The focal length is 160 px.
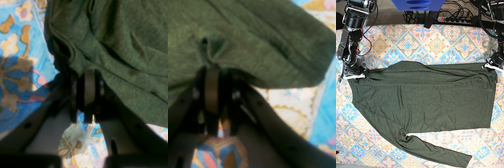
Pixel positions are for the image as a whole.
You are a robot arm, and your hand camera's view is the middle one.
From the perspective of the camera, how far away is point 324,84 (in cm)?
10.9

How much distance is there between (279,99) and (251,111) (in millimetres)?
35

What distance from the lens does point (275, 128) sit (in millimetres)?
69

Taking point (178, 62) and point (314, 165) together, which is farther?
point (178, 62)

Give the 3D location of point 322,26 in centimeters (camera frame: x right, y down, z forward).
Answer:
(4.0, -3.4, 10.6)

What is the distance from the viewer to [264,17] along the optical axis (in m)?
0.10

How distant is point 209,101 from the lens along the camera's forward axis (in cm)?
9.3

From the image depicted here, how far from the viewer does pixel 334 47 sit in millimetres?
107

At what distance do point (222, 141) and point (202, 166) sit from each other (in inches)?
1.13

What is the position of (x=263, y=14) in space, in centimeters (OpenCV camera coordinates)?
(0.6, -4.4, 10.5)

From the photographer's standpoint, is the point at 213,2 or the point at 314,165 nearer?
the point at 314,165

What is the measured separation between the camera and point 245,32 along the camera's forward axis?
10.7cm

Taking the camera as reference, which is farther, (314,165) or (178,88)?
(178,88)

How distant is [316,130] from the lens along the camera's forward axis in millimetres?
112

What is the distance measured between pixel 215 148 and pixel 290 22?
101 millimetres

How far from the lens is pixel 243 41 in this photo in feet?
0.35

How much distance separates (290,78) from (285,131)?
4.2 centimetres

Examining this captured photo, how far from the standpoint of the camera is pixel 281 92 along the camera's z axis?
4.23 inches

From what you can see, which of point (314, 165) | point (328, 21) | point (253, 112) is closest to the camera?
point (314, 165)

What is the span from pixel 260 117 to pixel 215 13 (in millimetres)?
80

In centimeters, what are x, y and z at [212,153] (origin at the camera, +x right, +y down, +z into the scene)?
(-3.1, 5.5, 12.2)

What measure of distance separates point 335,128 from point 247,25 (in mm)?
84

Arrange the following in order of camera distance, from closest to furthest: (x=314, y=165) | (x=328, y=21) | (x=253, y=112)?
1. (x=314, y=165)
2. (x=253, y=112)
3. (x=328, y=21)
